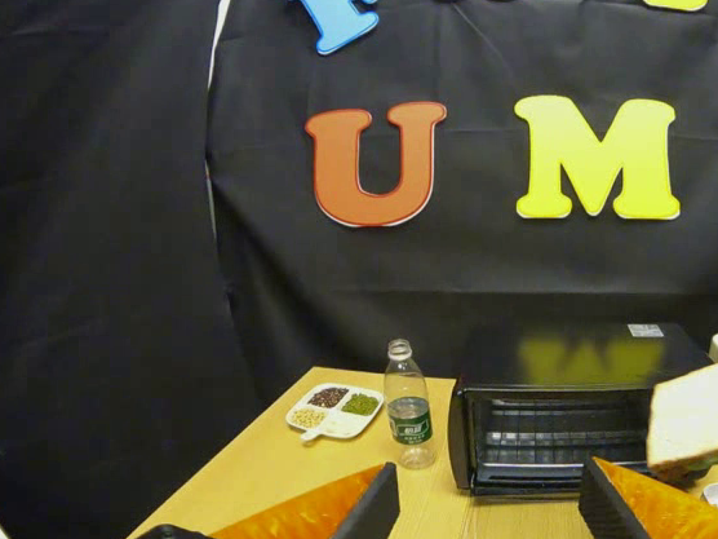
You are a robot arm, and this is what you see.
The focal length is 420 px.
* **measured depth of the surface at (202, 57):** 0.884 meters
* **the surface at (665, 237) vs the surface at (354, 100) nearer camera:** The surface at (665, 237)
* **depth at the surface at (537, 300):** 0.789 meters
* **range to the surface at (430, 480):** 0.514 meters
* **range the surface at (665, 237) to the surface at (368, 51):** 0.819 meters
